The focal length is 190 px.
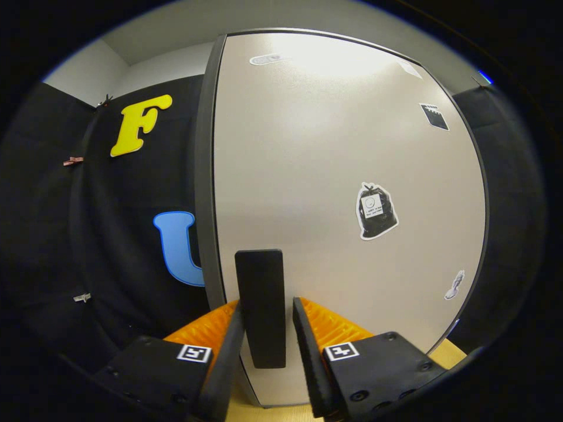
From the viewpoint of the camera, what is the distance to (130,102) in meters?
0.511

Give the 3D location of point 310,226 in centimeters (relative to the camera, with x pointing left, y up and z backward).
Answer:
(-2.3, -1.4, -15.1)

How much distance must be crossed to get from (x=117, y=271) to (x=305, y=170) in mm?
743

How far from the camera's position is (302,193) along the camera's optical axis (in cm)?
15.1

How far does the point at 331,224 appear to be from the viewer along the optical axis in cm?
15.3

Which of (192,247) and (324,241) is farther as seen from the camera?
(192,247)

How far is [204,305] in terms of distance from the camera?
0.516m

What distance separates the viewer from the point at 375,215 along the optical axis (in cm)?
15.7

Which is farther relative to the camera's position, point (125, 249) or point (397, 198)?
point (125, 249)

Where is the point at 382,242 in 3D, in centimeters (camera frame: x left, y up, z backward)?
(-9.4, -3.3, -15.8)

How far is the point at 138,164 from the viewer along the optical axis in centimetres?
52.3

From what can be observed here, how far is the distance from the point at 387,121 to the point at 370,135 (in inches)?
1.58

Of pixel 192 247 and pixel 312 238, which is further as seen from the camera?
pixel 192 247

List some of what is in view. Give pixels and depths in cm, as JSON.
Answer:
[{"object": "shoe cabinet door", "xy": [334, 176], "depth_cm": 15.4}]

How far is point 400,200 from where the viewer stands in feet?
0.533

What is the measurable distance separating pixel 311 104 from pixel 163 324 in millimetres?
832

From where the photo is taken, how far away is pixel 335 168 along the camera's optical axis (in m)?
0.154
